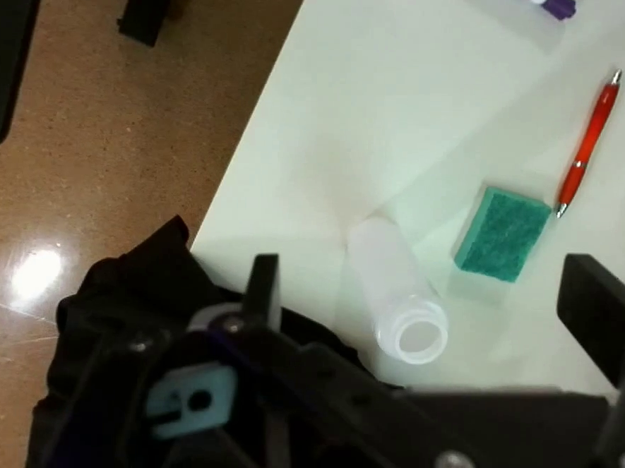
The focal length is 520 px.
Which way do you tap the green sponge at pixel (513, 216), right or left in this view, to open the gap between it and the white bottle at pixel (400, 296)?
right
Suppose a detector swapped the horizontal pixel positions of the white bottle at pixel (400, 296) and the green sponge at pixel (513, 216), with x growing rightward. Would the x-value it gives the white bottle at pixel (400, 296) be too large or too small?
too large
